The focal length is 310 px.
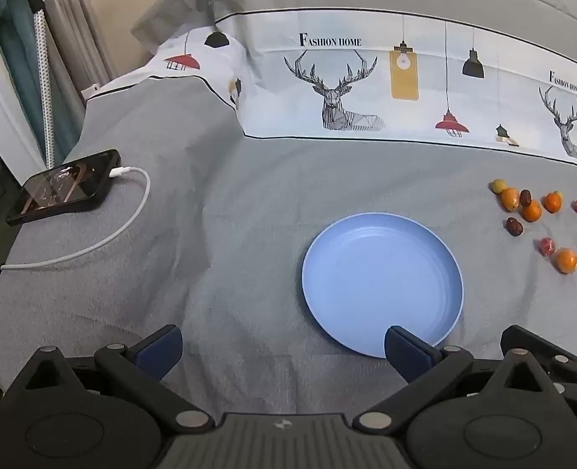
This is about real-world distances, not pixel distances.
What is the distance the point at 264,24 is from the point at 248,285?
515mm

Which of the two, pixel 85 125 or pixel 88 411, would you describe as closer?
pixel 88 411

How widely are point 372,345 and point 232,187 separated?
0.301 metres

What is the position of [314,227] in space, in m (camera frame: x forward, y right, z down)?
(0.435, 0.036, -0.010)

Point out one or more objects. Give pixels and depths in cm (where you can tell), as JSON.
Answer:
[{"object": "white charging cable", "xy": [127, 220]}, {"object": "yellowish fruit", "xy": [497, 185], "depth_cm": 44.8}, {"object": "black phone", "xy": [66, 187], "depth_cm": 26.6}, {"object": "empty light blue plate", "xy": [383, 241], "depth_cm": 40.5}, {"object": "white patterned sheet band", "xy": [379, 90]}]

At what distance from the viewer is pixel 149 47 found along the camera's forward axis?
634 mm

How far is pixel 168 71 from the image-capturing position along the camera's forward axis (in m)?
0.450

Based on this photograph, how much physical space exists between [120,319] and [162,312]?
6.2 centimetres

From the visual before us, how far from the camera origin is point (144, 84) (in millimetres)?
419

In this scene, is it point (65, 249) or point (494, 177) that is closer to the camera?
point (65, 249)

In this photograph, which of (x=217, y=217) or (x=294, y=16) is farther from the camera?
(x=294, y=16)

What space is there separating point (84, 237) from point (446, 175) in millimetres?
533

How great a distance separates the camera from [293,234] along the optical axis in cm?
42.8

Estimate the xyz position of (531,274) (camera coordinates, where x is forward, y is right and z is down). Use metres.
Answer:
(0.353, 0.358, 0.052)

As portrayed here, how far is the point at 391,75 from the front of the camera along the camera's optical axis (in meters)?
0.575

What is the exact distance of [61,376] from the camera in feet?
0.209

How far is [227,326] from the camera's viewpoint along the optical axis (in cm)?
34.5

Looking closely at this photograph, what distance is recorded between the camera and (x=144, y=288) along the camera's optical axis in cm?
27.3
